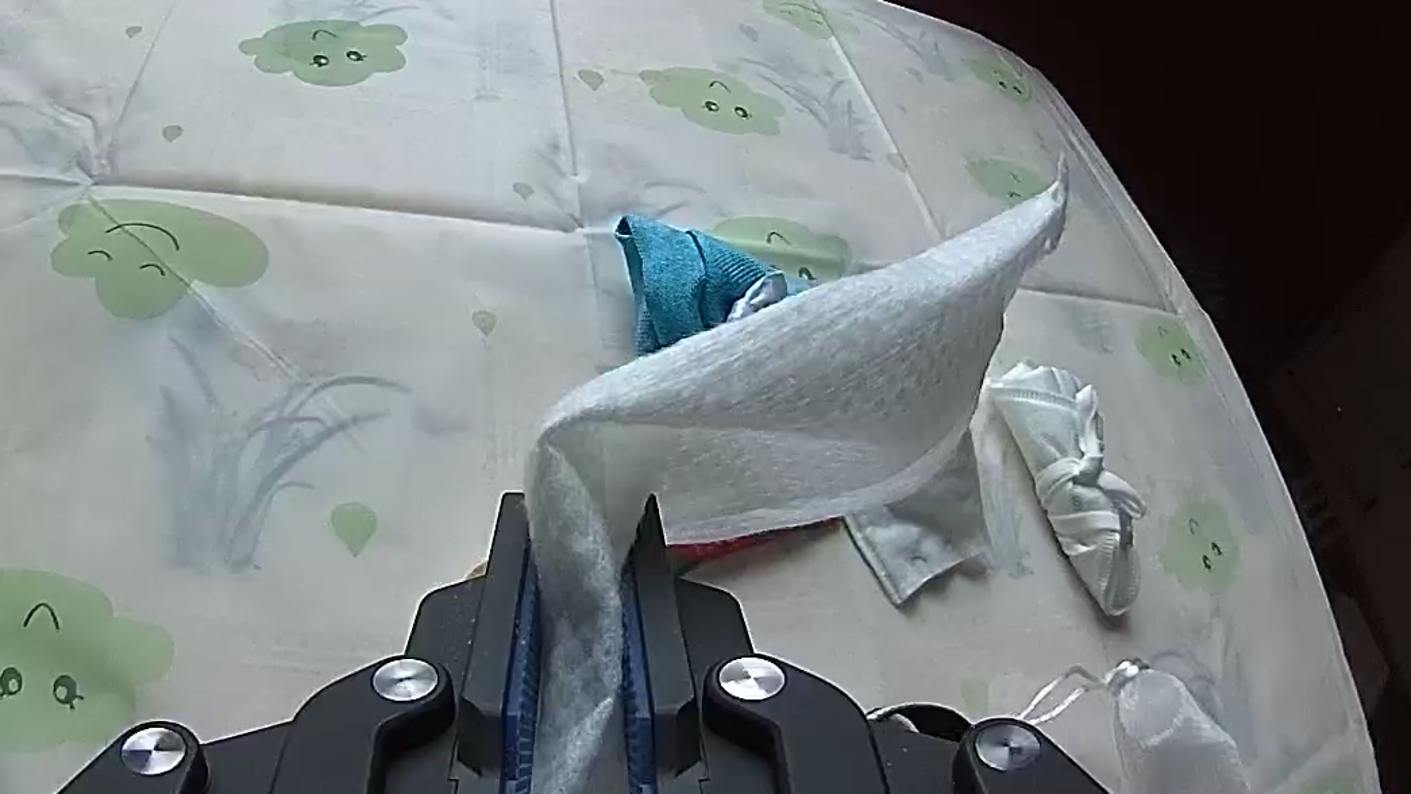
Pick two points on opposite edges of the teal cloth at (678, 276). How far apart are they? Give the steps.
Real size ≈ 3.9 cm
Edges: (632, 285), (761, 262)
Size in the image = √((761 − 632)² + (285 − 262)²) = 131 px
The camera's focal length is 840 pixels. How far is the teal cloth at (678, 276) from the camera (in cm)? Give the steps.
Depth = focal length × real size / size in the image = 840 × 3.9 / 131 = 25.0 cm
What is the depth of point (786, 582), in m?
0.219
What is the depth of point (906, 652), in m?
0.213
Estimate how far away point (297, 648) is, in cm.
17.1
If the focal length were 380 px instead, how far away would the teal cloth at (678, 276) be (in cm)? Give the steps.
Depth = focal length × real size / size in the image = 380 × 3.9 / 131 = 11.3 cm
